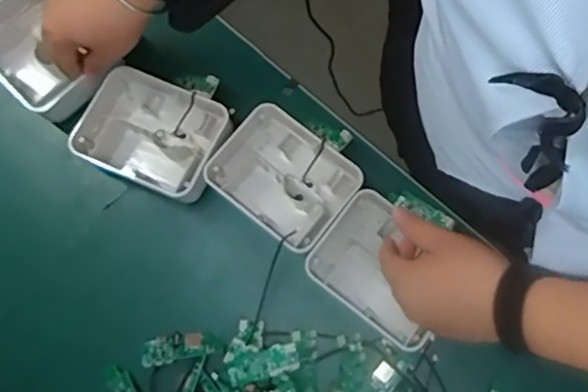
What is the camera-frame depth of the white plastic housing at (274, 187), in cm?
57.1
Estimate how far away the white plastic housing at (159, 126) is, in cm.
57.7
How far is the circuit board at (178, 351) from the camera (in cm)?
52.9
